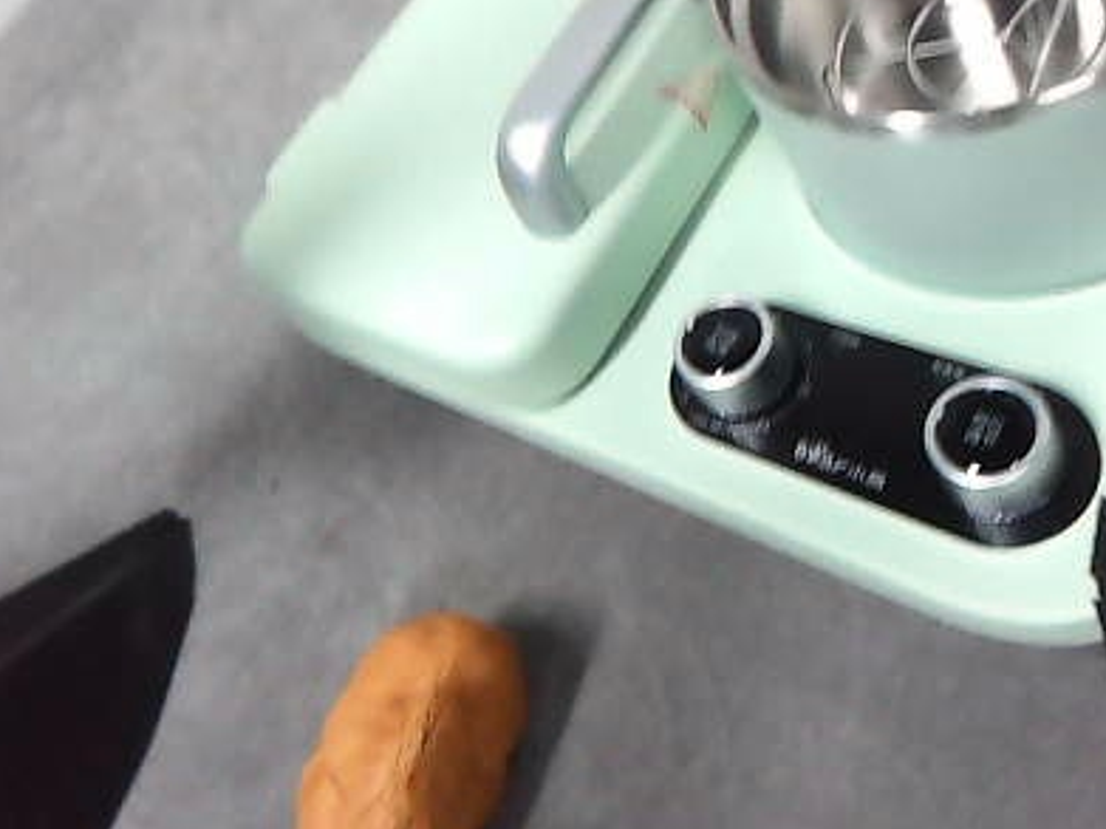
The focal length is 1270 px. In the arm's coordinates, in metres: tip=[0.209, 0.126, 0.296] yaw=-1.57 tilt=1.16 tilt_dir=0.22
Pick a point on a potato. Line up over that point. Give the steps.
Potato: at (414, 765)
Spot straight below the gripper: below the picture
Gap right in the picture ~ -0.181 m
Gap up in the picture ~ 0.082 m
Picture right, in the arm's axes = (cos(yaw), sin(yaw)) = (cos(-1.57), sin(-1.57)) = (0.001, -1.000)
Picture up, in the arm's axes = (-sin(yaw), cos(yaw)) = (1.000, 0.001)
Move = gap right * picture right + gap up * picture up = -0.181 * (0.001, -1.000) + 0.082 * (1.000, 0.001) = (0.082, 0.181) m
Goal = tip + move = (0.209, 0.126) + (0.082, 0.181) = (0.291, 0.307) m
Distance to move = sqrt(0.082**2 + 0.181**2) = 0.199 m
Already lined up (within 0.02 m)? 0.199 >= 0.02, so no
